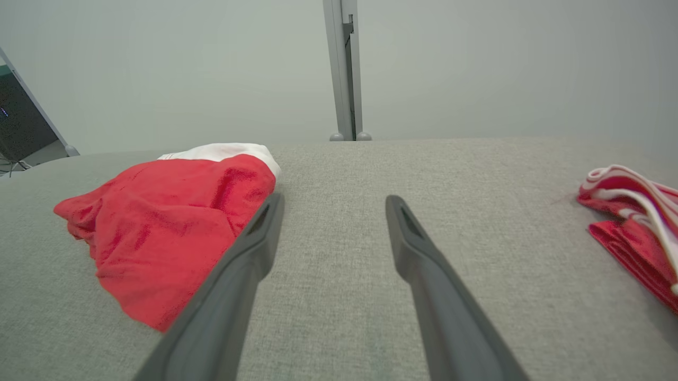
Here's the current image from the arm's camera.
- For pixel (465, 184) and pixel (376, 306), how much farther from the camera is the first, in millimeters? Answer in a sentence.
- My estimate is 94 millimeters.
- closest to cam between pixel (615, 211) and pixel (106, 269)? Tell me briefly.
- Closer: pixel (106, 269)
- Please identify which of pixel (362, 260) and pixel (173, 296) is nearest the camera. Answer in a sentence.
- Pixel (173, 296) is nearer the lens.
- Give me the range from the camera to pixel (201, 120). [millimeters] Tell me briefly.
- Somewhere near 719 millimeters.
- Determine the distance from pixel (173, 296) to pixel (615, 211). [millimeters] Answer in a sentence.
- The distance is about 313 millimeters.
